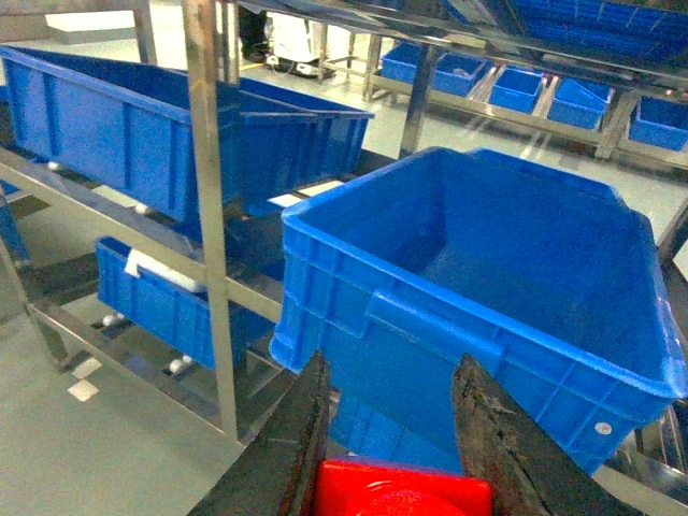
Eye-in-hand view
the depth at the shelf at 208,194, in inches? 21.1 inches
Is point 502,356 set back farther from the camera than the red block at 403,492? Yep
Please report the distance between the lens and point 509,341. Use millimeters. 303 millimeters
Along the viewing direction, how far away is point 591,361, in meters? 0.282 meters
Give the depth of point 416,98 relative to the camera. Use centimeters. 107.2 centimeters
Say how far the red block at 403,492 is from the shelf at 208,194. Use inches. 20.4 inches
